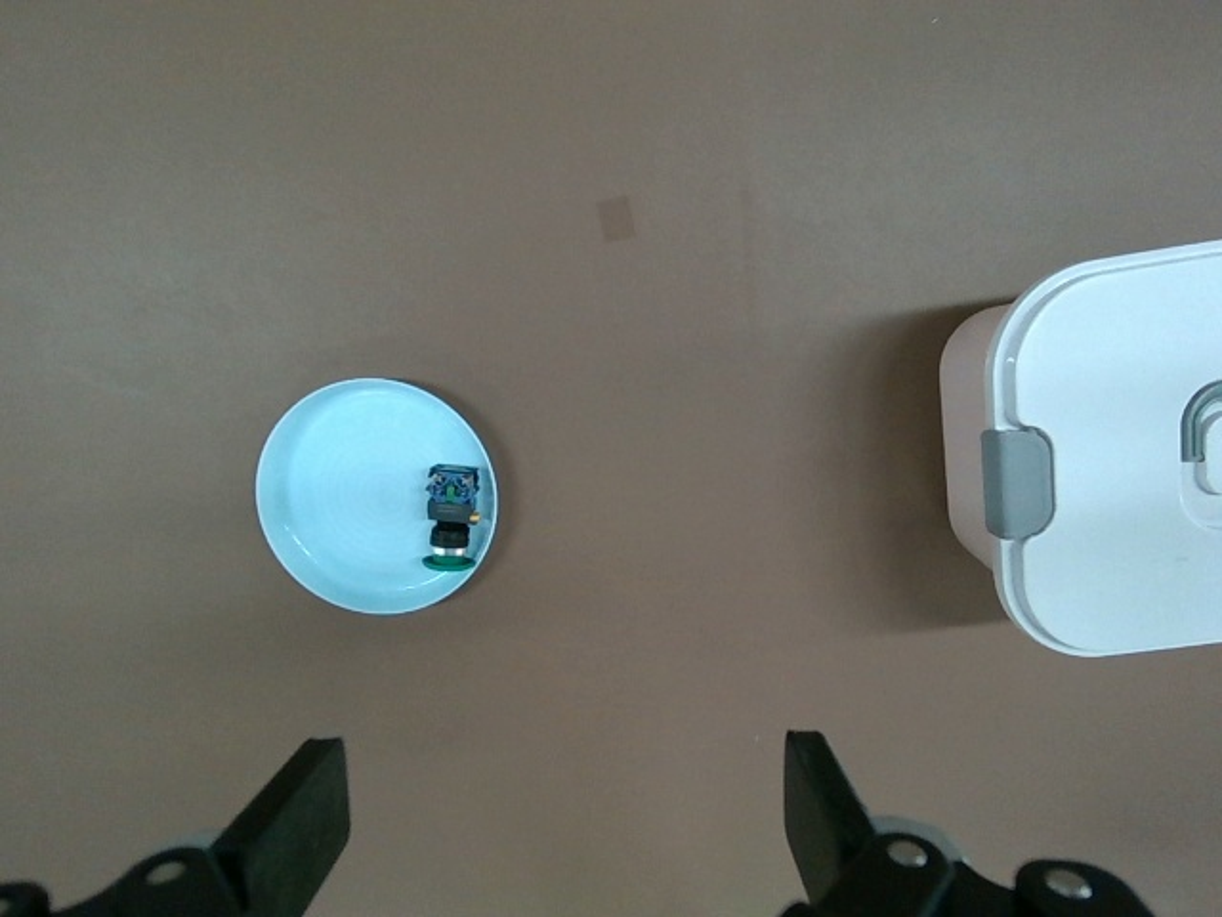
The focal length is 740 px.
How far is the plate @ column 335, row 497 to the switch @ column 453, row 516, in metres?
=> 0.104 metres
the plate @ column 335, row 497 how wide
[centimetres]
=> 18.5 centimetres
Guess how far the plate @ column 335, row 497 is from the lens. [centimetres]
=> 58.0 centimetres
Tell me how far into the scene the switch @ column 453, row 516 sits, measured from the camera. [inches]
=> 21.7 inches
